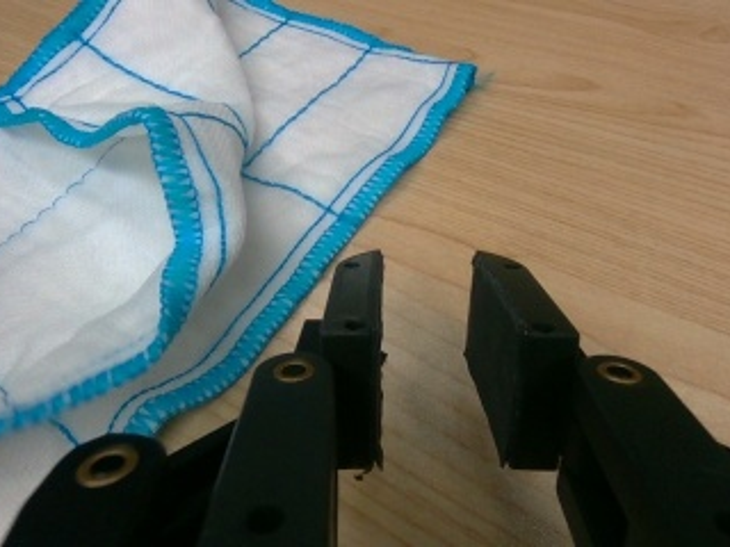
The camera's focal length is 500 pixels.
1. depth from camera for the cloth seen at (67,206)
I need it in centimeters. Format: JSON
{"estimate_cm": 16.4}
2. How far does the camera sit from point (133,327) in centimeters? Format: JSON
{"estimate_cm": 13.6}
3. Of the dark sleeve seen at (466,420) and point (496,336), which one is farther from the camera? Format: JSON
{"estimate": null}
